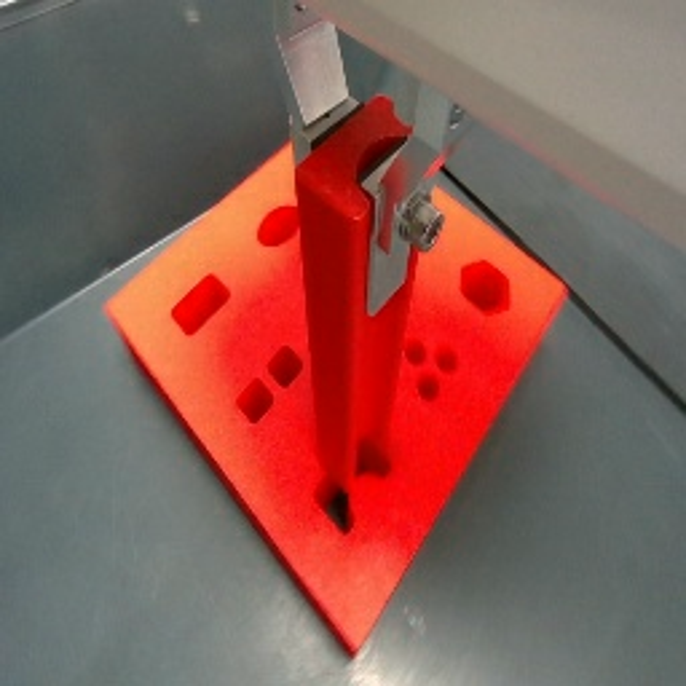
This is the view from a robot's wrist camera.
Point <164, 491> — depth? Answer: 28.0 cm.
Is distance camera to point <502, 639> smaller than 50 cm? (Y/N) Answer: Y.
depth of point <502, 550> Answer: 26.6 cm.
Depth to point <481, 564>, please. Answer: 26.3 cm.
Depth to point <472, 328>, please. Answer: 27.8 cm.
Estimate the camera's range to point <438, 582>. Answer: 25.8 cm.
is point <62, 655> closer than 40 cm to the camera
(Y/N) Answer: Y.
